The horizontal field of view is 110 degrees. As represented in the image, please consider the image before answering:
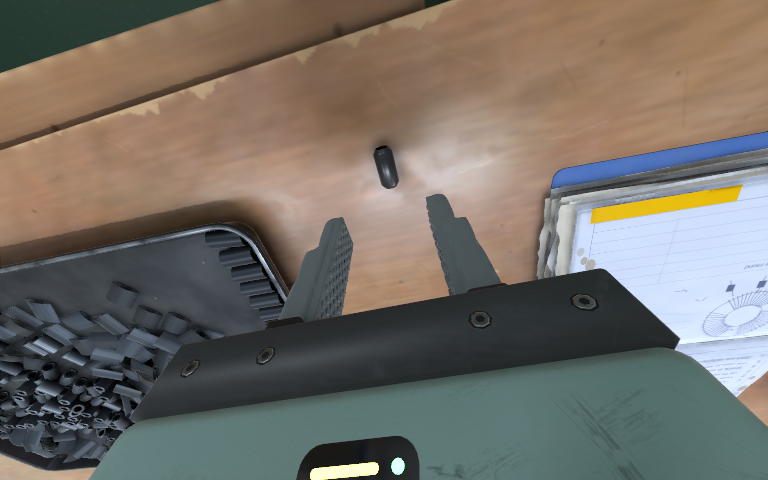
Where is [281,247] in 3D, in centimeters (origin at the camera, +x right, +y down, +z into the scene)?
(-9.1, 0.7, 24.0)

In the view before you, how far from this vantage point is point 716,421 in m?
0.04

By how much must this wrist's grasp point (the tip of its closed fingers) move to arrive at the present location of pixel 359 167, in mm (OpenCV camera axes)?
(-20, -44, 47)

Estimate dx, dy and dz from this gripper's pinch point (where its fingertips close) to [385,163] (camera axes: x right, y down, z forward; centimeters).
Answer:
(-0.1, -4.2, 3.2)

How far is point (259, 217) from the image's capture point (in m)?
0.22

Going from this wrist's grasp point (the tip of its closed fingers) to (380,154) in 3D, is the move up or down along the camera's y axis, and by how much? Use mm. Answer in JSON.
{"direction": "up", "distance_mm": 47}

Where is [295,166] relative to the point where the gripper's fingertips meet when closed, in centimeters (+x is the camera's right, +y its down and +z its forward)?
(-6.8, -4.4, 4.7)

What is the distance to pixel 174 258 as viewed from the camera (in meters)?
0.24

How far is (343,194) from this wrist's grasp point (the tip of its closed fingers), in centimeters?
7.3

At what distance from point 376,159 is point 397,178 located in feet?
0.07

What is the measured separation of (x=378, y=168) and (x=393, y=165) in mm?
11

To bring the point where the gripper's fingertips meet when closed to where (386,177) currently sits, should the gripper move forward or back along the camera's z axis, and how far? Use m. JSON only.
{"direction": "forward", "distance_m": 0.038}

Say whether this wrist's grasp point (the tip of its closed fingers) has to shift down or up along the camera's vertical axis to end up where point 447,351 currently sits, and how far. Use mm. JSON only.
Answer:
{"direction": "down", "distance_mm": 32}

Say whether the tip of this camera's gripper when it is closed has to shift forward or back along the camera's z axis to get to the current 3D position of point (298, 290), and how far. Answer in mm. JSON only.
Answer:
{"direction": "back", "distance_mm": 49}

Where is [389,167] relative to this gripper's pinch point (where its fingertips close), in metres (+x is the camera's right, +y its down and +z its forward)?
(0.002, -0.040, 0.034)

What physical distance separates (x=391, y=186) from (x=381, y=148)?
0.090 feet

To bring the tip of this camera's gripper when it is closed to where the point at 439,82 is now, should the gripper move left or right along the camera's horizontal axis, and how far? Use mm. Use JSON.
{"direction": "right", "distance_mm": 33}

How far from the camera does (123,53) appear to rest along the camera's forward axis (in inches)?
6.75

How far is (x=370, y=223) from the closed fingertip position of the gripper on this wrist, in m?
0.07

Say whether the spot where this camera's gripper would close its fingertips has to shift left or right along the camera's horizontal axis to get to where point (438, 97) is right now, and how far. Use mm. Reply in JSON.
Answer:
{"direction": "right", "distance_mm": 33}
